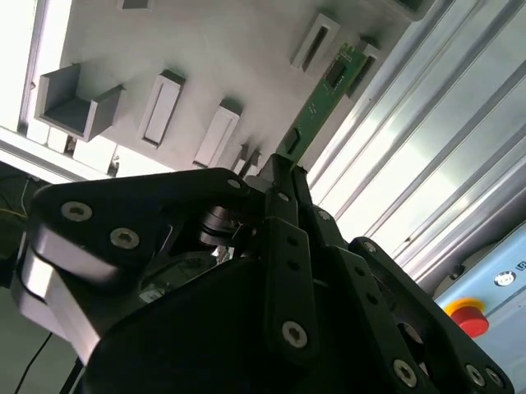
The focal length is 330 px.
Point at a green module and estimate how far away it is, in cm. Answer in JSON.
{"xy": [348, 65], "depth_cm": 14.9}
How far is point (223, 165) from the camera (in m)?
0.273
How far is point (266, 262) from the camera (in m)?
0.081
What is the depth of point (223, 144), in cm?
25.6
